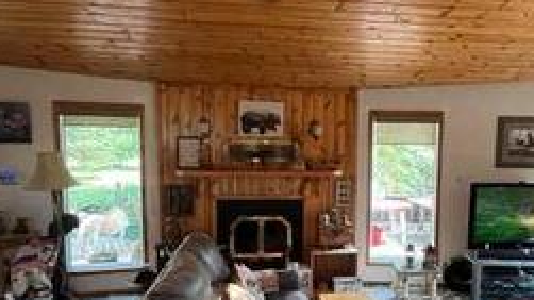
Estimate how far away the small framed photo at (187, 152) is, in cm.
547.3
